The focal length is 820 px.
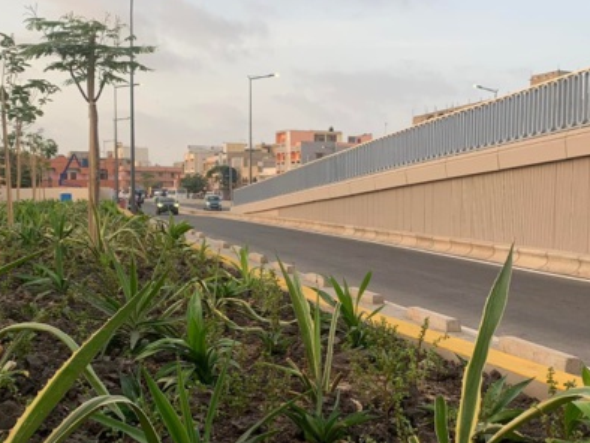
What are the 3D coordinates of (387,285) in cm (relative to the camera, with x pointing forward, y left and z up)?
(1382, -157, -109)

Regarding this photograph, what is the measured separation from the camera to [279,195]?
40.4 m

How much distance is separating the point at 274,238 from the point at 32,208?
12607 mm

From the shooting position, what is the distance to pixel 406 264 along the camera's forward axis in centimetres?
1751

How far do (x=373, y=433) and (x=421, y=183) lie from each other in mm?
20704

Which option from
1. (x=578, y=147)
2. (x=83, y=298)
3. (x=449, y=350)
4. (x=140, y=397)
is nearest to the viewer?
(x=140, y=397)

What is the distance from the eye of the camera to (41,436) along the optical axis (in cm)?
307

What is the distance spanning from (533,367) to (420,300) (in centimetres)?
789

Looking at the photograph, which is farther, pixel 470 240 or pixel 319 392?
pixel 470 240

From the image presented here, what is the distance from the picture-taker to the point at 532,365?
4.12 metres

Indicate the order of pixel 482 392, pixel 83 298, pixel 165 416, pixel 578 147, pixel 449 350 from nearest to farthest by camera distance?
1. pixel 165 416
2. pixel 482 392
3. pixel 449 350
4. pixel 83 298
5. pixel 578 147

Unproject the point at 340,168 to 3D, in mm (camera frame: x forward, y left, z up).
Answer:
(31030, -1737, 1994)

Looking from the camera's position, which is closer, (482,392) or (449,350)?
(482,392)

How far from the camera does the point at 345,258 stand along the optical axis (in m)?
19.0

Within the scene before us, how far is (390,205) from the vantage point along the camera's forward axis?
85.0ft

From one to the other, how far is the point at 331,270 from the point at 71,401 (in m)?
13.1

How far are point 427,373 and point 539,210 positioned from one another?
14.3 metres

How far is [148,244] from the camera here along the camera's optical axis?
8.66 meters

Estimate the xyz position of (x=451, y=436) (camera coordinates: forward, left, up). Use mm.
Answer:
(3124, -611, -838)

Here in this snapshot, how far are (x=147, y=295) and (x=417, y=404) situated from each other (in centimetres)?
163

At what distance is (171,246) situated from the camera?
26.5 ft

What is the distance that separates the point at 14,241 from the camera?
7988 millimetres

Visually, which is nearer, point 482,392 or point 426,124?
point 482,392
